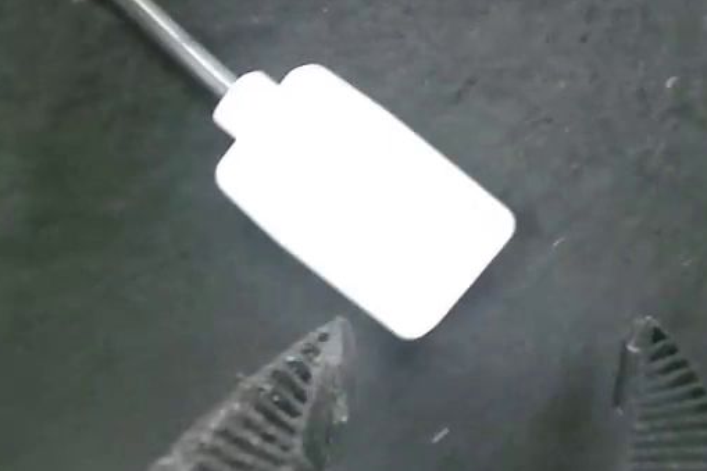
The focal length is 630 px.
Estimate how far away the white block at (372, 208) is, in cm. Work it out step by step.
Physical size ≈ 5.6 cm
Opposite edges: (228, 92), (468, 286)
Apparent size = √((468 - 228)² + (286 - 92)²) = 309 px
Depth = focal length · physical size / apparent size = 630 · 5.6 / 309 = 11.4 cm
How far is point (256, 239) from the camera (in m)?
0.131
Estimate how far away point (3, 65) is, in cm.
12.1
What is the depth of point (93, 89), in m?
0.123
